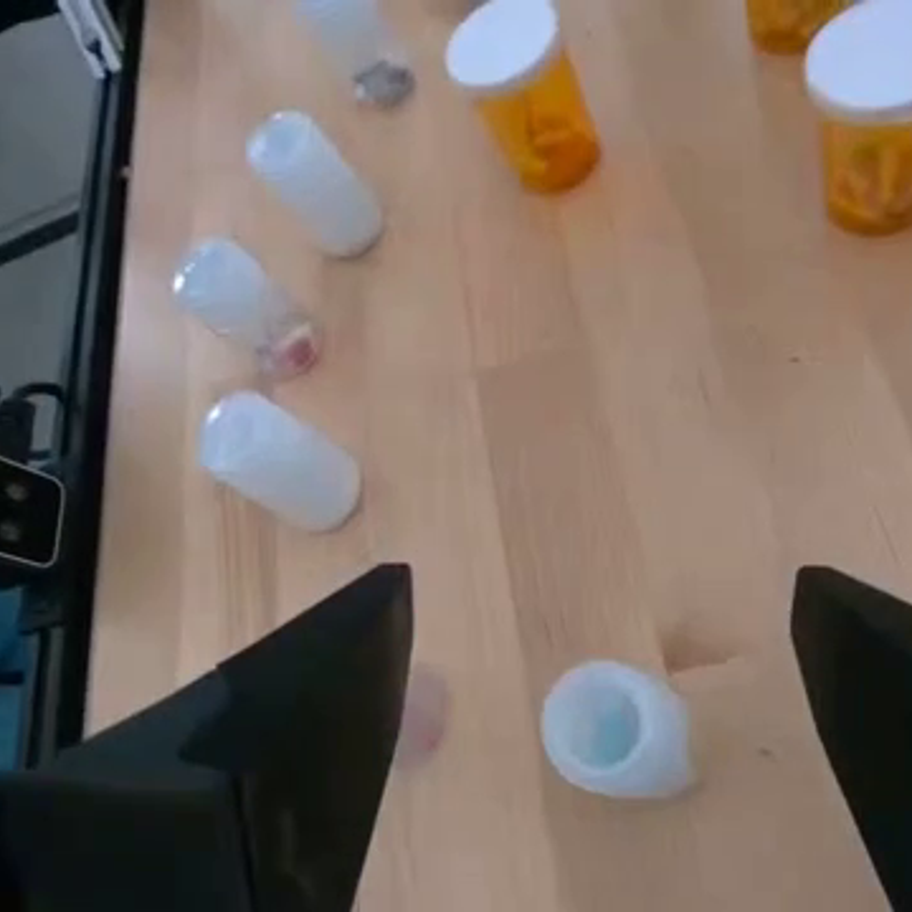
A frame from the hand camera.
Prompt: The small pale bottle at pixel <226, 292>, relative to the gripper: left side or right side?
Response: left

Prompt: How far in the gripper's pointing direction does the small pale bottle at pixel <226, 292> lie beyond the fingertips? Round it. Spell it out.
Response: twenty-two centimetres

